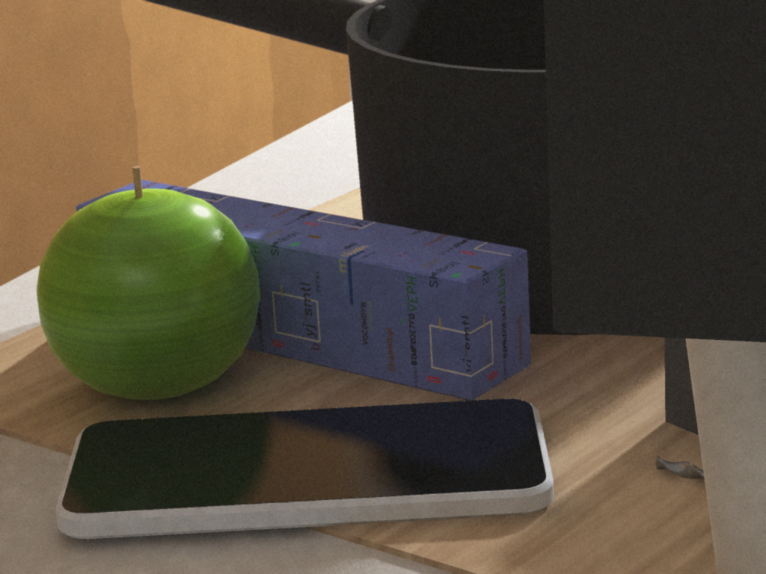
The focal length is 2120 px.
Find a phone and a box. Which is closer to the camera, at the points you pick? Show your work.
Phone: at (306, 468), depth ≈ 62.7 cm
Box: at (381, 297), depth ≈ 69.7 cm
Depths: 62.7 < 69.7
Closer to the camera: phone
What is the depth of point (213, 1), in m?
0.836
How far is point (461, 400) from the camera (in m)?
0.690
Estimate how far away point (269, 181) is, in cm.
93.8
